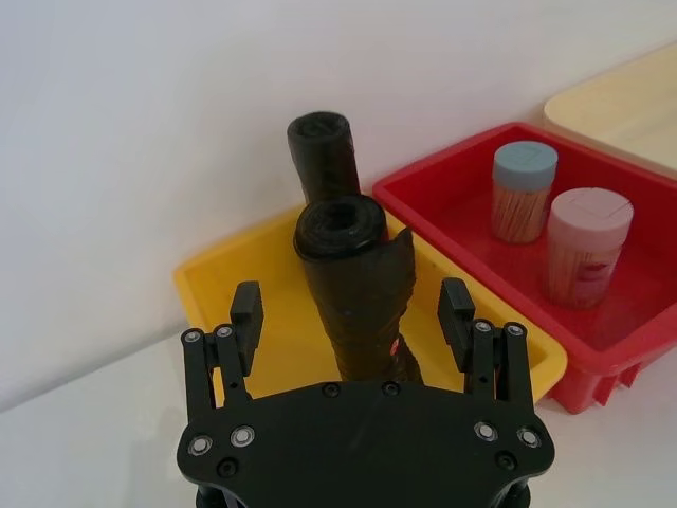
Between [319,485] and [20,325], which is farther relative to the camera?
[20,325]

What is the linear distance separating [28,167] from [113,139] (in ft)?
0.194

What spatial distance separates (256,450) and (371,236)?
0.360 ft

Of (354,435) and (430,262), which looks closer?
(354,435)

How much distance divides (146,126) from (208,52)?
0.232ft

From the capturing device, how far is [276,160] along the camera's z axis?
1.198 feet

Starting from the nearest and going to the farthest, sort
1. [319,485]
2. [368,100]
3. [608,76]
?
1. [319,485]
2. [368,100]
3. [608,76]

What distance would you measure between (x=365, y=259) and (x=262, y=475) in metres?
0.107

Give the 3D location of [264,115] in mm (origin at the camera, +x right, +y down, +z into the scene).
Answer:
(-59, -114, 338)

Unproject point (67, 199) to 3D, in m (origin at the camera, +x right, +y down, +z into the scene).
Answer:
(-0.202, -0.042, 0.309)

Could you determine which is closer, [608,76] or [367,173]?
[367,173]

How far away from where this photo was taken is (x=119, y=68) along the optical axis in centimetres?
27.9

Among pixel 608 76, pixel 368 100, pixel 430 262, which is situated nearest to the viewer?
pixel 430 262

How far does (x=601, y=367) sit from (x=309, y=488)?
0.203 m

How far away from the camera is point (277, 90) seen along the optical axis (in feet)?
1.087

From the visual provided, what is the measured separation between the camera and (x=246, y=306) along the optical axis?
0.162 metres

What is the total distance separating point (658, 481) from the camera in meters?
0.243

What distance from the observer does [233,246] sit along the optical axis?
1.212ft

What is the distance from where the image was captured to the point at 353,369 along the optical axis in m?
0.242

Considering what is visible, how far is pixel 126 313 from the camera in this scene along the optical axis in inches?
15.11

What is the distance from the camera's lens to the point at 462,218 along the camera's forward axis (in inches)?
17.48

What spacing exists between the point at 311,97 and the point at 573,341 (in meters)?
0.264

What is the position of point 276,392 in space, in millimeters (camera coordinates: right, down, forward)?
(-48, 108, 329)
